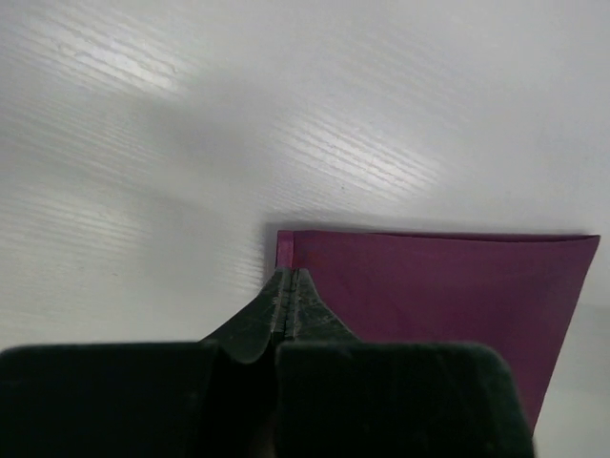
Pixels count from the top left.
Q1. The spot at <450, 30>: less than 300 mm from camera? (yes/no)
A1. Yes.

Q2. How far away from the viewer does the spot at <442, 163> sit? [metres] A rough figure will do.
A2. About 0.23 m.

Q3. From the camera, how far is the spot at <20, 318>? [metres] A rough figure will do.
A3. About 0.19 m.

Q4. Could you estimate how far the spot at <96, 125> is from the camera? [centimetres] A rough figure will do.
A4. About 17 cm.

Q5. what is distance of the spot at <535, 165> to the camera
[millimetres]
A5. About 251 mm.

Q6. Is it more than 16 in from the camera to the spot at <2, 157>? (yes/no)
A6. No.

